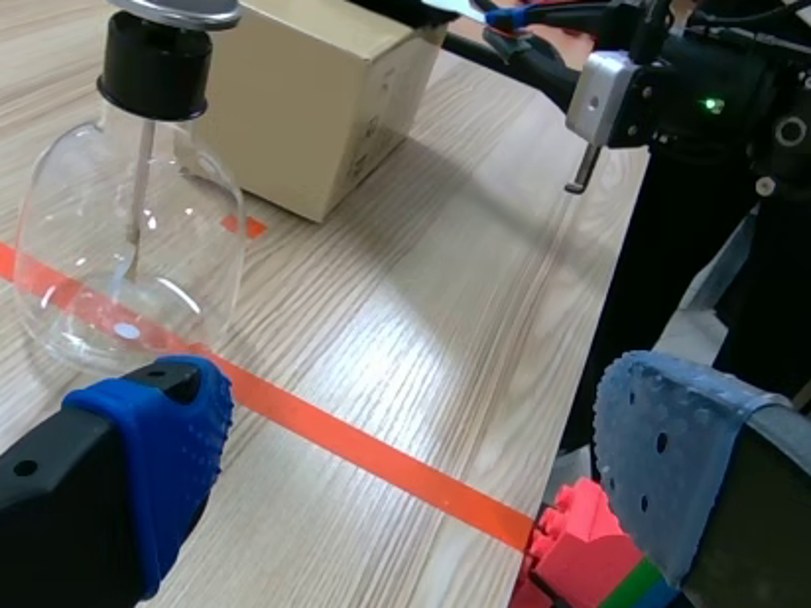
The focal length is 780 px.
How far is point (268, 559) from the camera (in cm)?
28.9
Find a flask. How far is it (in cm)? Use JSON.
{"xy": [126, 215], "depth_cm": 28.8}
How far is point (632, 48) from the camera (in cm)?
41.0
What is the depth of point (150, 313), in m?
0.312
